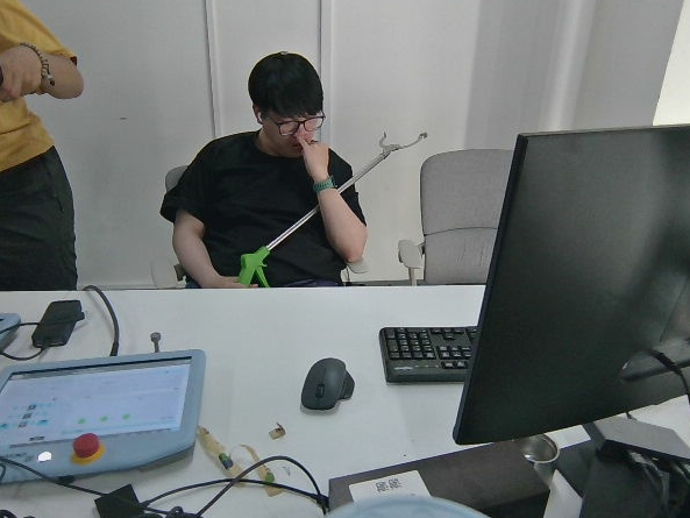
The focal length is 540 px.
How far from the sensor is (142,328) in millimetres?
961

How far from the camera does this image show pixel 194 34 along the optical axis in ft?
6.629

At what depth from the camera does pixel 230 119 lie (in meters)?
2.162

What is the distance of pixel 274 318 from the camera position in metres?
1.000

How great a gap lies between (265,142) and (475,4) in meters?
1.119

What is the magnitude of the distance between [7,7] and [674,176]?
140.4 cm

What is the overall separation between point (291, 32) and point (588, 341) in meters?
1.844

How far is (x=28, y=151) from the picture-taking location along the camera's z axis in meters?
1.372

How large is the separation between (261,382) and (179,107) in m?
1.600

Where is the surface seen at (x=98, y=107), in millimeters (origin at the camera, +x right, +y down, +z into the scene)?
(-955, -586, 2104)

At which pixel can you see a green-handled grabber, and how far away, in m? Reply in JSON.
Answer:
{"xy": [254, 265], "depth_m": 1.345}

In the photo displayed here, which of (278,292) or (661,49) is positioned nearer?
(278,292)

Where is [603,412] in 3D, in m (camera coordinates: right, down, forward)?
(0.278, 0.166, 0.573)

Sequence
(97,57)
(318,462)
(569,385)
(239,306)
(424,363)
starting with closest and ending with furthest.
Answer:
(569,385) < (318,462) < (424,363) < (239,306) < (97,57)

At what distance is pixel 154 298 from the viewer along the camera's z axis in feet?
3.464

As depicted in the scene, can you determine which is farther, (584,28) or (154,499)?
(584,28)

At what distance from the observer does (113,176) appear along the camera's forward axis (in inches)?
87.25

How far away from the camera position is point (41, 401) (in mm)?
749
